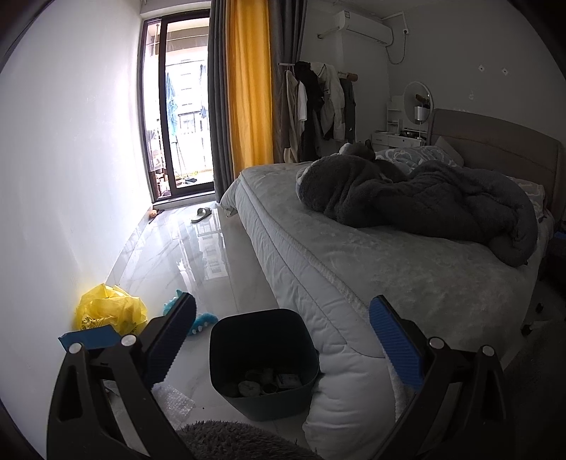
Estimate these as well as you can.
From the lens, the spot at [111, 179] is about 1.10 m away.
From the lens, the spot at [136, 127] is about 1.58 m away.
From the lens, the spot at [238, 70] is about 1.54 m away.
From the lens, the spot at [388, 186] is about 0.50 m away.
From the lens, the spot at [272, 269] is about 0.62 m away.
